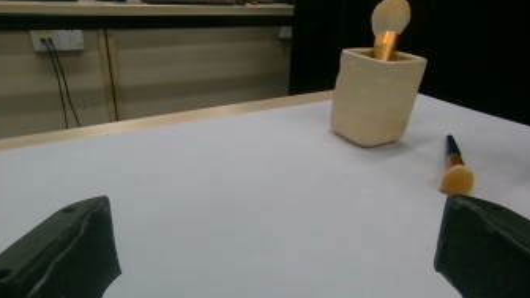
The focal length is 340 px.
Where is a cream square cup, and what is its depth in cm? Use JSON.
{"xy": [377, 82], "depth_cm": 39.3}
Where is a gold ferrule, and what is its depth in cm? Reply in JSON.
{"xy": [387, 38], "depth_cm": 40.9}
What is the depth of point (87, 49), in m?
1.321
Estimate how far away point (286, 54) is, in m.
1.862
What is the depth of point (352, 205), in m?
0.325
